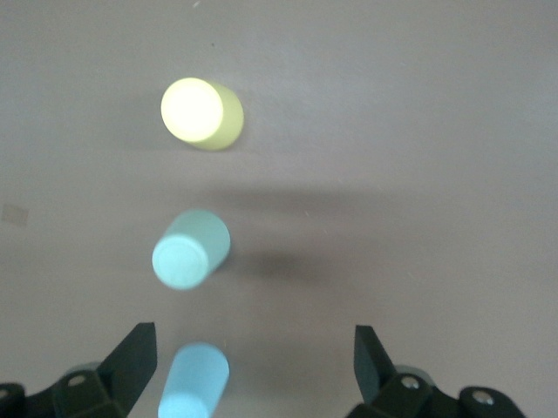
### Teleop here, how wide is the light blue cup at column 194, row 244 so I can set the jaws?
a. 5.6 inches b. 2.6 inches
b.

